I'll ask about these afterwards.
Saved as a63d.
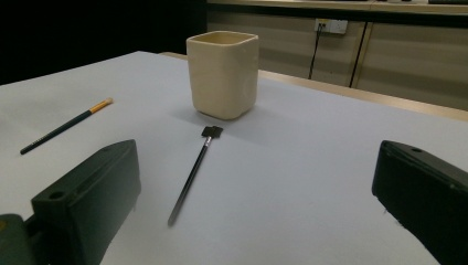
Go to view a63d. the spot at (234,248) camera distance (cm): 18.7
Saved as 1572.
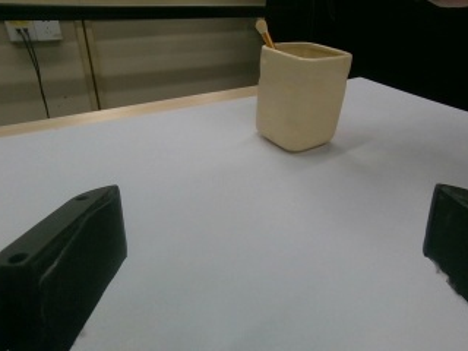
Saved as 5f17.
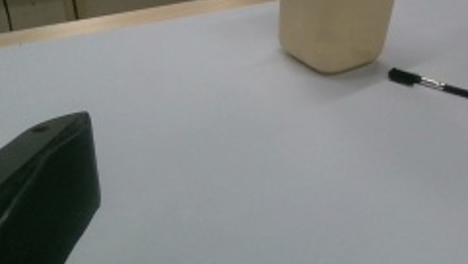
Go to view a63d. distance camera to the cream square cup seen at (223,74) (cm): 30.9
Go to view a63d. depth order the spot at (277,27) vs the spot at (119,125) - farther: spot at (277,27)
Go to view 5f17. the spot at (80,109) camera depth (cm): 32.4
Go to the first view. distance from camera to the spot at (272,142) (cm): 30.7
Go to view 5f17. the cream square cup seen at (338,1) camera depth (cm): 32.8
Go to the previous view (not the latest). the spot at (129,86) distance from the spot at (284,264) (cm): 147.9
